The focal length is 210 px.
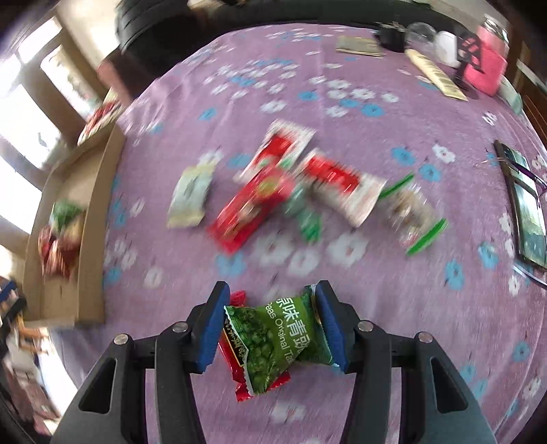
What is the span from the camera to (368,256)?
127 millimetres

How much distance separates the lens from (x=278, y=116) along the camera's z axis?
19.5 centimetres

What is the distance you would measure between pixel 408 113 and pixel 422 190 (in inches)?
4.13

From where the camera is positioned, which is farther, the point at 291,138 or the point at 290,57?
the point at 290,57

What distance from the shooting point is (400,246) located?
12.4 centimetres

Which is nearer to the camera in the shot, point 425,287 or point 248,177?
point 425,287

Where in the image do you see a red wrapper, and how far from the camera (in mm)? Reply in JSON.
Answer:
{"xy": [239, 376], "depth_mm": 97}

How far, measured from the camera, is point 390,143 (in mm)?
158

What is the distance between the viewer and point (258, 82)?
9.19 inches

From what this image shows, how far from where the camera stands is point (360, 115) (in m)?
0.18

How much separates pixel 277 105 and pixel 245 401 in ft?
0.88

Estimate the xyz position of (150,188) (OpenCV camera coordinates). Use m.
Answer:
(-0.130, -0.045, 0.193)

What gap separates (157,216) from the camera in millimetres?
175

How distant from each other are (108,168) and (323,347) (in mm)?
301

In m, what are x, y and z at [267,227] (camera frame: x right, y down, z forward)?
(-0.004, -0.002, 0.149)

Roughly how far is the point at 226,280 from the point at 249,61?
1.169 feet

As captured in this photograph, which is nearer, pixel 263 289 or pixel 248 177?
pixel 263 289

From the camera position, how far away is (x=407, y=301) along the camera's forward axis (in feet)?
0.36
